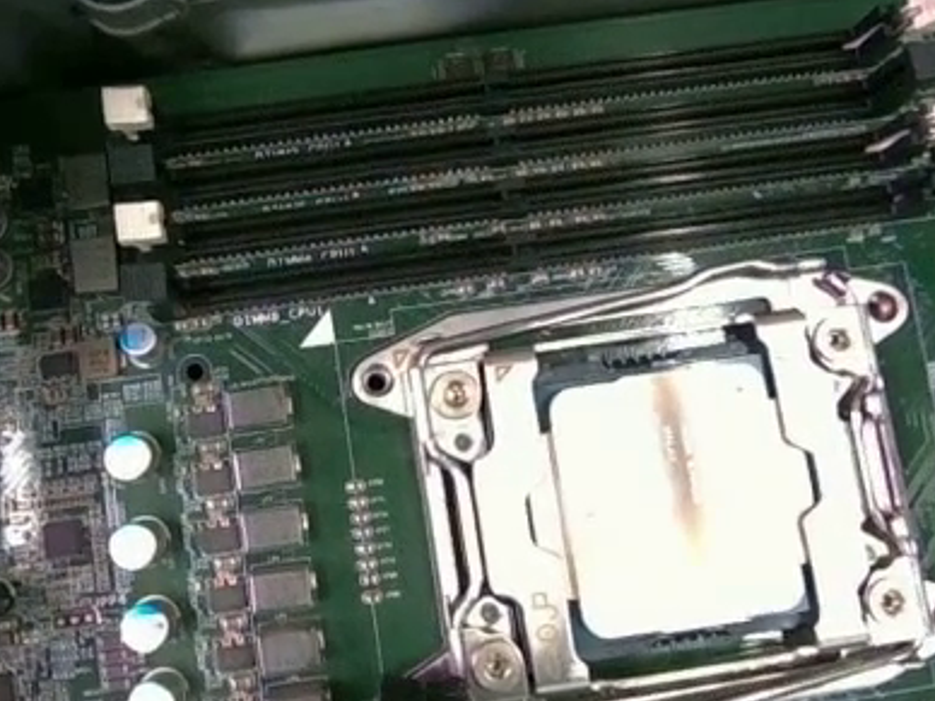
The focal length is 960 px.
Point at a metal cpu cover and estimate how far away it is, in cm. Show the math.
Location: (671, 526)
Endpoints: (435, 545), (896, 453)
Span in pixels = sqrt((896 - 435)^2 + (545 - 453)^2) = 470 px
Physical span ≈ 8.2 cm
Distance from the camera = focal length * physical span / span in pixels = 960 * 8.2 / 470 = 16.7 cm
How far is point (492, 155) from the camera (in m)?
0.18
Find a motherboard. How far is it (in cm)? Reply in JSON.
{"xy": [654, 376], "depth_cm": 16.4}
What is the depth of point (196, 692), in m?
0.16
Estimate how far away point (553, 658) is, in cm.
16.0
